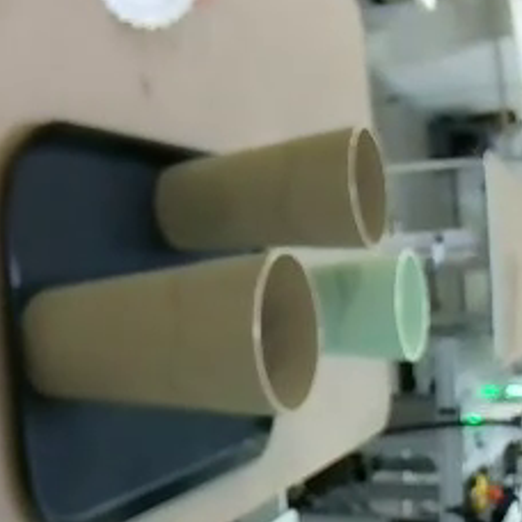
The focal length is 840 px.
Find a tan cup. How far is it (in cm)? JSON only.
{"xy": [314, 188], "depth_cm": 54.1}
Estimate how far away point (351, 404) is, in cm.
98.9
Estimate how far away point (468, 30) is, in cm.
363.8
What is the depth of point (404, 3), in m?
3.777
